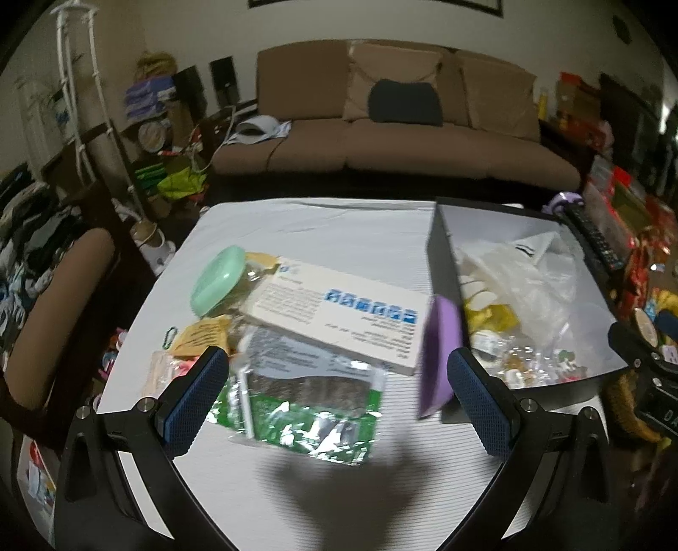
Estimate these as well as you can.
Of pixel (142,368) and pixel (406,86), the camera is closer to pixel (142,368).
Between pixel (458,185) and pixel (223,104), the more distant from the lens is pixel (223,104).
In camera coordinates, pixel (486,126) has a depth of 110.9 cm.
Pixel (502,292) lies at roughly 28.1 cm from the camera.
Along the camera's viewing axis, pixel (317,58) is 108.7 cm out.
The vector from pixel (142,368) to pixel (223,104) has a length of 176.2 cm.
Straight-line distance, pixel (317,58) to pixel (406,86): 52.4 cm.
